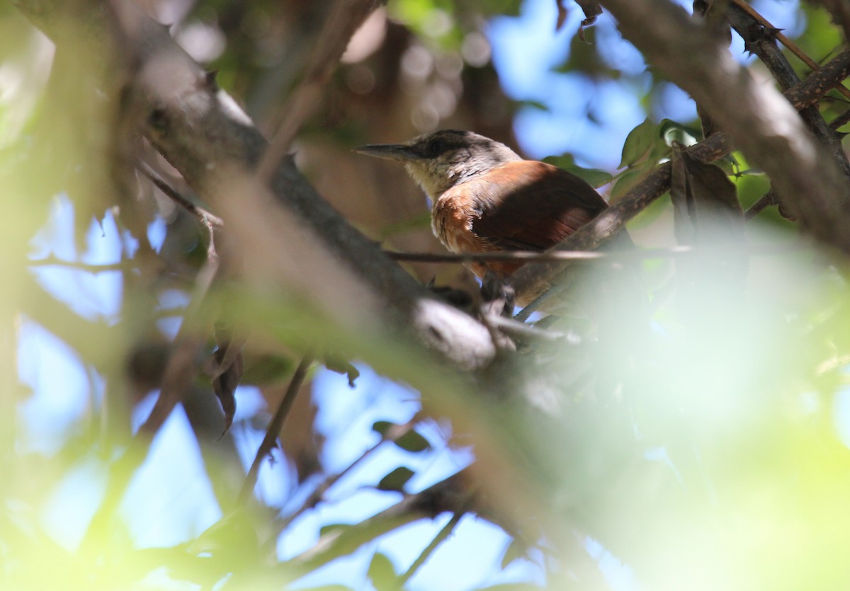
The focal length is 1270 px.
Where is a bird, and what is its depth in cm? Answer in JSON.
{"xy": [492, 197], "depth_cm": 39.3}
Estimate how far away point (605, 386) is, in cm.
24.1
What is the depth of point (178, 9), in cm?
43.3
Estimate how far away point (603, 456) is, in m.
0.228
